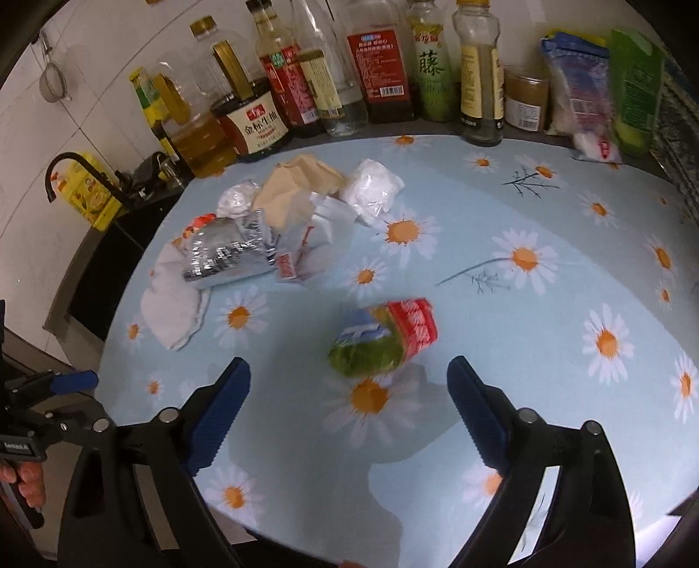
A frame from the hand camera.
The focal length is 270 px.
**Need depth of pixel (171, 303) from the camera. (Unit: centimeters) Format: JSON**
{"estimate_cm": 20.8}

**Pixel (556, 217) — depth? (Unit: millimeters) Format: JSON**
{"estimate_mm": 185}

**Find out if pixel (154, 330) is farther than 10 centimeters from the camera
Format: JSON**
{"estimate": true}

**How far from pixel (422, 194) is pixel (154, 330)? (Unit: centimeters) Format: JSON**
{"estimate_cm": 29.1}

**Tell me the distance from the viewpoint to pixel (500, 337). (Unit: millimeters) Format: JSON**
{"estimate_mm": 157}

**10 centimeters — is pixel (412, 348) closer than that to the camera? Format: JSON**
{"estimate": false}

